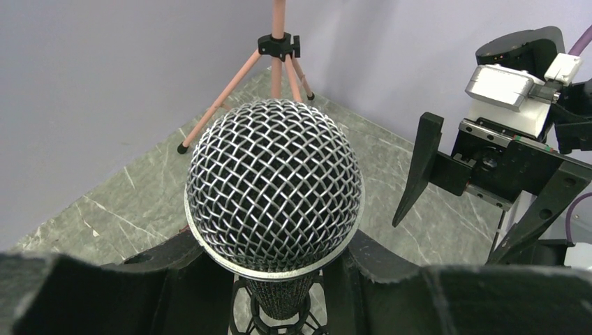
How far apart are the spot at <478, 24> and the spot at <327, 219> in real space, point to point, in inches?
25.0 inches
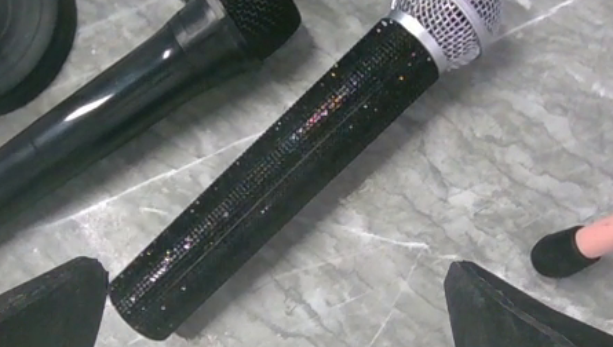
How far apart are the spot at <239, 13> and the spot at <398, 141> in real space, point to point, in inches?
3.9 inches
